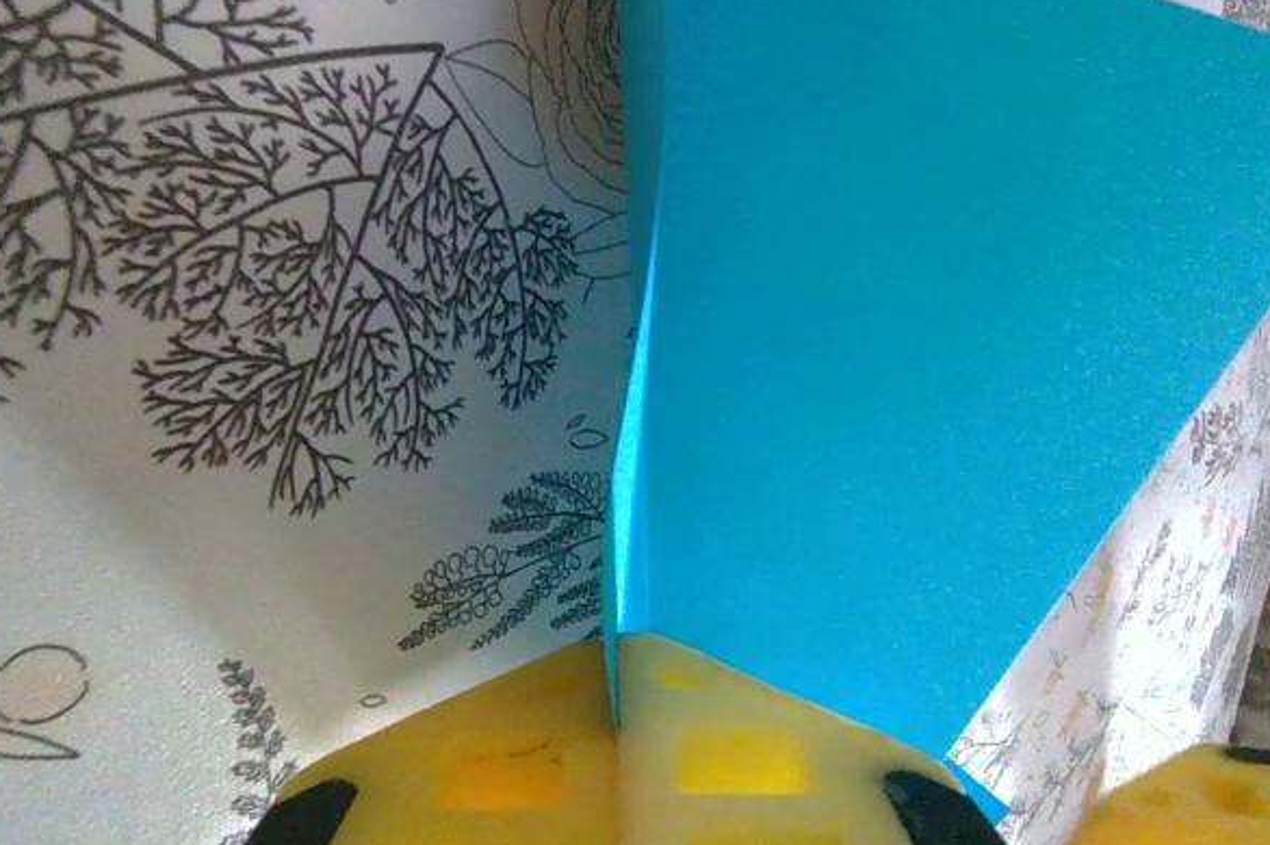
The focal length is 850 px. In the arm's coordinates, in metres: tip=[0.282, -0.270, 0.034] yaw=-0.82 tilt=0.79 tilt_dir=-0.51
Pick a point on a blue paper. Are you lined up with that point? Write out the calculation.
Blue paper: at (965, 180)
Where the gripper would land if lowered straight down: (518, 620)
Offset right in the image ≈ 0.049 m
Offset up in the image ≈ 0.053 m
Image right, in the arm's axes = (cos(yaw), sin(yaw)) = (cos(-0.82), sin(-0.82)) = (0.682, -0.731)
Image up, in the arm's axes = (-sin(yaw), cos(yaw)) = (0.731, 0.682)
Move = offset right * image right + offset up * image up = 0.049 * (0.682, -0.731) + 0.053 * (0.731, 0.682) = (0.072, 0.000) m
New position = tip + move = (0.282, -0.270) + (0.072, 0.000) = (0.354, -0.270) m
Length of the move = sqrt(0.072^2 + 0.000^2) = 0.072 m
Lined up (within 0.02 m)? 0.072 >= 0.02, so no
